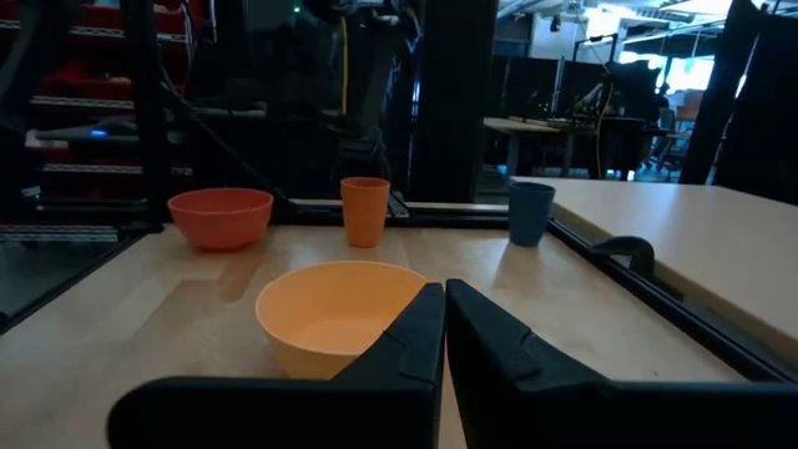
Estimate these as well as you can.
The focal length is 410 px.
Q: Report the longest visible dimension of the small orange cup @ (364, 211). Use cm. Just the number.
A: 12.0
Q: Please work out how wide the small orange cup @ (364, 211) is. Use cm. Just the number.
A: 7.2
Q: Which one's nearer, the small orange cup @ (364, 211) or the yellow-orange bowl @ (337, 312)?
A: yellow-orange bowl
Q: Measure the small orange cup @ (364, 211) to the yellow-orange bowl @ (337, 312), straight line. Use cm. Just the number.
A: 23.4
